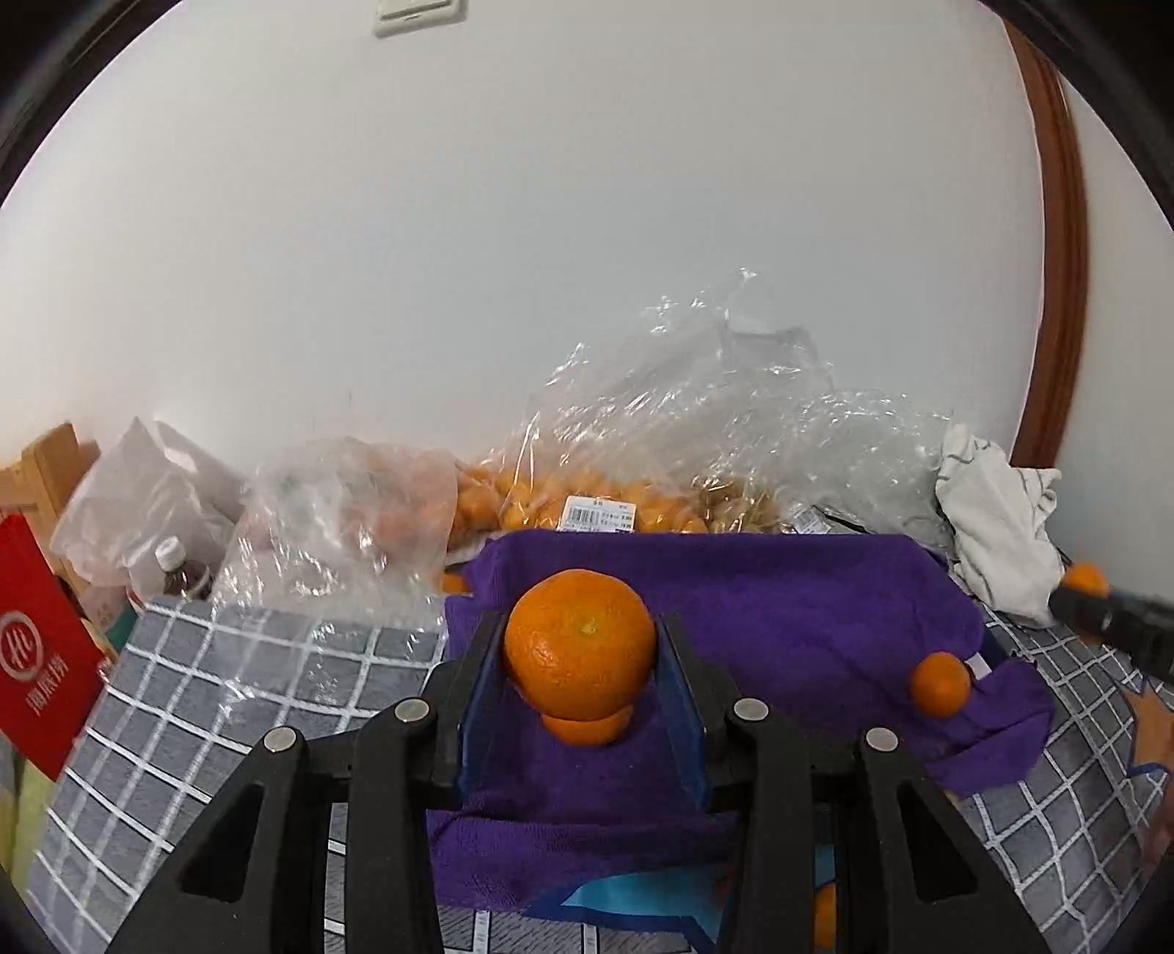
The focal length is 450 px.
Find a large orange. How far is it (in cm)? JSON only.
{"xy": [580, 637], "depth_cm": 9.9}
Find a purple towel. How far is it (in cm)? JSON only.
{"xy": [821, 627], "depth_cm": 26.9}
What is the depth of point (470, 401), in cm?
40.6
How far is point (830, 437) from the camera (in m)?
0.38
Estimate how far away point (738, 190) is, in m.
0.31
